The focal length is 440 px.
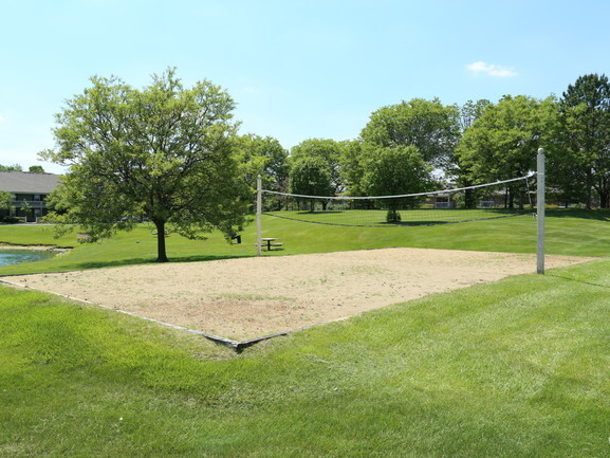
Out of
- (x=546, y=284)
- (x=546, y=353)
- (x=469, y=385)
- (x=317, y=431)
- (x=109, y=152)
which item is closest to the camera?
(x=317, y=431)

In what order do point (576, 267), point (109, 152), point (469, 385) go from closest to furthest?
point (469, 385), point (576, 267), point (109, 152)

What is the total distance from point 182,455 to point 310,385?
1.41 metres

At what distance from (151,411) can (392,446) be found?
1950 millimetres

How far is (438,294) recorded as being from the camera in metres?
8.05

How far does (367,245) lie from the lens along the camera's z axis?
25.6 m

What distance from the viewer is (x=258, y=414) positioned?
3585 mm

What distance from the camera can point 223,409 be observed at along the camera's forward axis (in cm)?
366

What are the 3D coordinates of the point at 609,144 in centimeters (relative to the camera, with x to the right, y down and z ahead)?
(2766, -769, 4048)

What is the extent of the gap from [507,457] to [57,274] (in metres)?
10.9

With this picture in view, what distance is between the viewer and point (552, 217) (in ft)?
108

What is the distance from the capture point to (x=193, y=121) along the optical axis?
59.0 ft

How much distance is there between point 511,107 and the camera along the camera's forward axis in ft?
129

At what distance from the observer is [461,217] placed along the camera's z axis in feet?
113

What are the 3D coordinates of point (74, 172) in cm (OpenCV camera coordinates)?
(-907, -220, 1696)

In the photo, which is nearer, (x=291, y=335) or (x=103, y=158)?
(x=291, y=335)

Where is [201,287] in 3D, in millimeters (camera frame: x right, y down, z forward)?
(-2164, 1211, 9056)

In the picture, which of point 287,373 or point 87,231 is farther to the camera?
point 87,231

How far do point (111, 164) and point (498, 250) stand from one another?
1758 centimetres

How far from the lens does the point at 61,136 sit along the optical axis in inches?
655

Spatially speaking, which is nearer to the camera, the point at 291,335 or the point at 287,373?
the point at 287,373

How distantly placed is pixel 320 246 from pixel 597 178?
99.3 feet

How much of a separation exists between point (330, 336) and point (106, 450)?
2.85m
